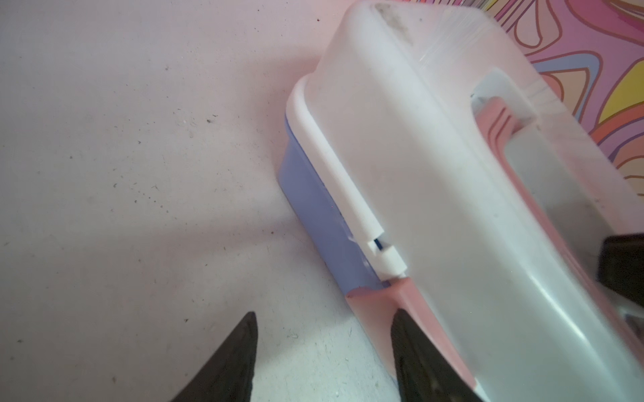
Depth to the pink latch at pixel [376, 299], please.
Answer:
10.3 centimeters
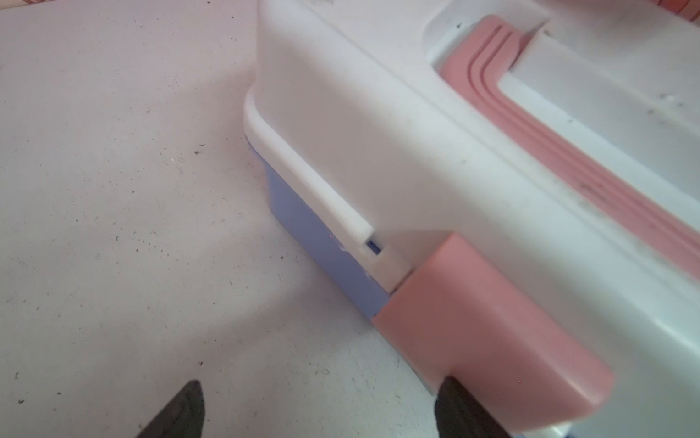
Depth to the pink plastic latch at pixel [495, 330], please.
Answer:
8.0 centimeters
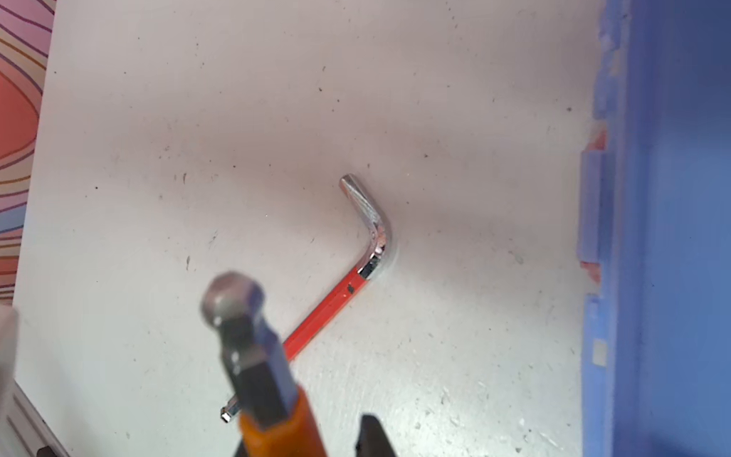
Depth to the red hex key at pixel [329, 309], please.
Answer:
28.5 centimeters
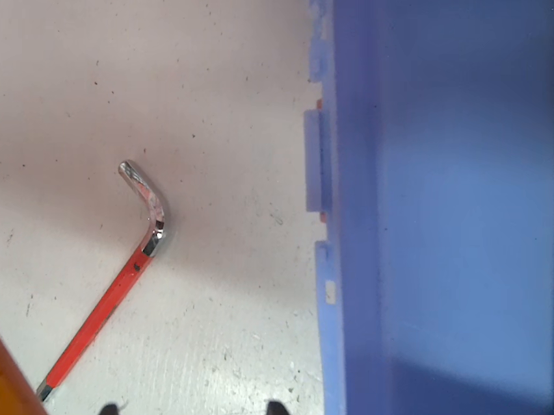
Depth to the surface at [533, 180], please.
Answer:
19.3 centimeters
